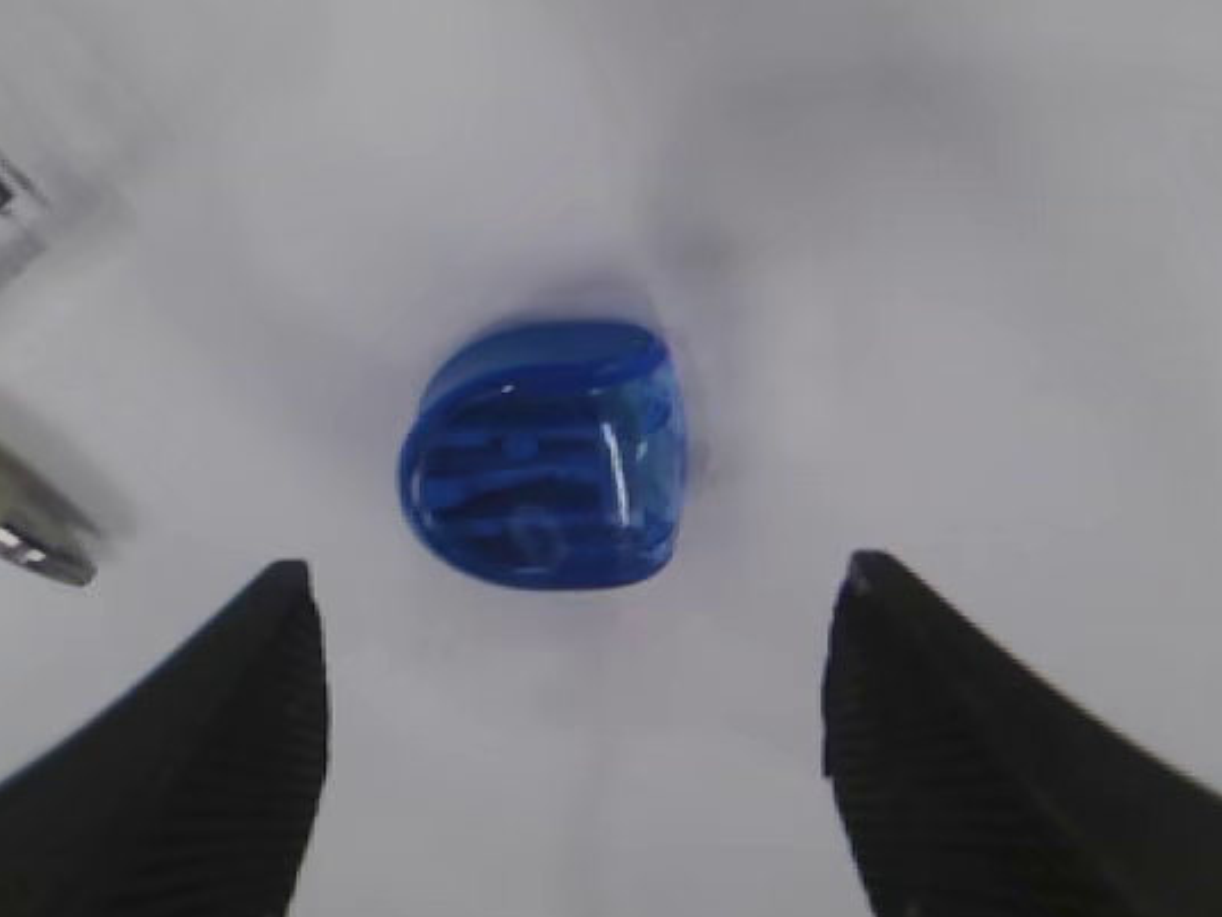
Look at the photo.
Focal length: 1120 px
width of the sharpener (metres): 0.04
